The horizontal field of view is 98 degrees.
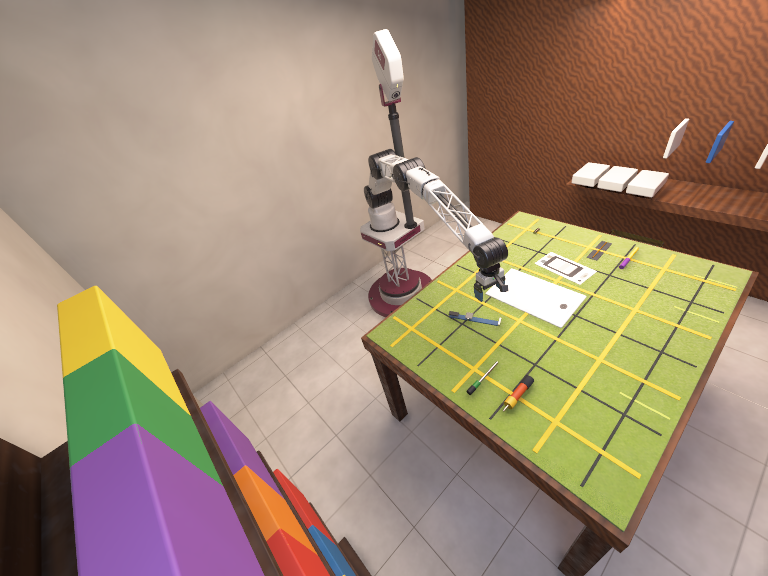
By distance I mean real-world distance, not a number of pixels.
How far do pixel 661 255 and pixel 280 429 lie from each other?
7.428 feet

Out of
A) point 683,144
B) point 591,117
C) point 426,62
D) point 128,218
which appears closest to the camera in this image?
point 128,218

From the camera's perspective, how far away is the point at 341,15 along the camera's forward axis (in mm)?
2092

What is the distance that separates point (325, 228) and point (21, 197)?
1629 millimetres

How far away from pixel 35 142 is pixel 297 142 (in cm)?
126.0

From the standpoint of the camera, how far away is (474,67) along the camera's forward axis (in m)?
2.644

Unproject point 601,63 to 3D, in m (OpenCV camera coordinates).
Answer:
(1.339, -1.382, 2.051)

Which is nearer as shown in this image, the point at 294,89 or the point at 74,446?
the point at 74,446

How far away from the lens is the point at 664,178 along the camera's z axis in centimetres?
195.1

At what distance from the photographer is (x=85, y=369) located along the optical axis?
405 mm

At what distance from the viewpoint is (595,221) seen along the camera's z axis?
261.5 cm

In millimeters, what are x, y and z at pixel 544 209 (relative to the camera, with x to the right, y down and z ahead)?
(1387, -678, 2880)

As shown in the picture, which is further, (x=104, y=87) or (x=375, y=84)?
(x=375, y=84)

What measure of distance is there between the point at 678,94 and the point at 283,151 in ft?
7.692

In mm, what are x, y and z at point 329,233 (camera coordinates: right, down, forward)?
(-438, -438, 2678)

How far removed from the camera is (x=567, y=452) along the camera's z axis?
3.349 ft

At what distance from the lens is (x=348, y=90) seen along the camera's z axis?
2.316 m

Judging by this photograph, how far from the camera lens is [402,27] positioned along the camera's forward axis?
2404mm

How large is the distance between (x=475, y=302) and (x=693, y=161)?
5.554 feet

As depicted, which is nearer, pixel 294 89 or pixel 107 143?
pixel 107 143

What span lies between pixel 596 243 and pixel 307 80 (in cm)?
195.3

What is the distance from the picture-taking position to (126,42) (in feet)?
4.971

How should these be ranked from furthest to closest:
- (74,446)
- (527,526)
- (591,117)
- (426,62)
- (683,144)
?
1. (426,62)
2. (591,117)
3. (683,144)
4. (527,526)
5. (74,446)
